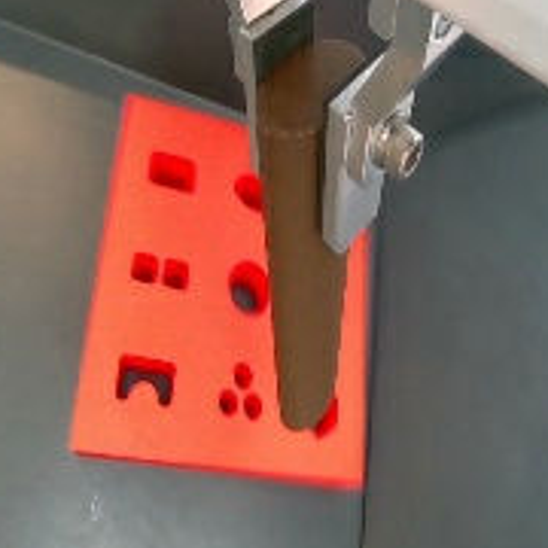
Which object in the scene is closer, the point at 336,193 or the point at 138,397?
the point at 336,193

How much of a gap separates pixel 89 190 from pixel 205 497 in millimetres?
232

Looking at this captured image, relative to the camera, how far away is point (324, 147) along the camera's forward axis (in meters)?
0.128

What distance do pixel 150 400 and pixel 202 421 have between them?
0.041 m

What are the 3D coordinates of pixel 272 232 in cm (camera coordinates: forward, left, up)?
(15.0, 0.0, 1.0)

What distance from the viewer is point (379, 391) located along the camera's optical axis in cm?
45.9

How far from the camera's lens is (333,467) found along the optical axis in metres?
0.389

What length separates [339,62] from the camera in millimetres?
135

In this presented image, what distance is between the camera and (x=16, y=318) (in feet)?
1.309

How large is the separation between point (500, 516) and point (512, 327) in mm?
119

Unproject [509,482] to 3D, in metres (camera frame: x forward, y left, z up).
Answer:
(0.372, -0.190, -0.126)

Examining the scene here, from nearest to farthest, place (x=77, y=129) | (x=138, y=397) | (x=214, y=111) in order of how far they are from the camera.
1. (x=138, y=397)
2. (x=77, y=129)
3. (x=214, y=111)

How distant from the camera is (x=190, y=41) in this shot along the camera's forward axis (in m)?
0.458

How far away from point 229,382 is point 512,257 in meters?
0.267

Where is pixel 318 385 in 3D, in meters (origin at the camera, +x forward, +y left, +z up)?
(0.206, -0.019, -0.036)

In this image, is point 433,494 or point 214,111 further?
point 214,111

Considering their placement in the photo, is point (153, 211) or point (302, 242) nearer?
point (302, 242)

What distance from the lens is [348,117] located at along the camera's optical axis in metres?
0.116

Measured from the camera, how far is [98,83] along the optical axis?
1.540 ft

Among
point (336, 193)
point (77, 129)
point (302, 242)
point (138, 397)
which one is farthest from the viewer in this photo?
point (77, 129)

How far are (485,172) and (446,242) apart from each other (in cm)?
6.5

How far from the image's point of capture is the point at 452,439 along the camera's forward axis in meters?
0.407

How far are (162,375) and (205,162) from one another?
0.144 metres
